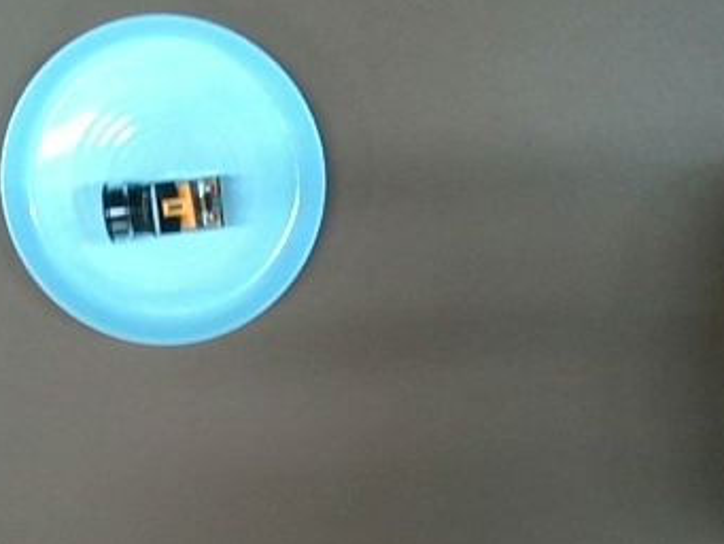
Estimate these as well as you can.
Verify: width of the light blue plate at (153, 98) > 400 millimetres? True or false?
false

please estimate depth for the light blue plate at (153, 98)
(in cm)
about 47.1 centimetres

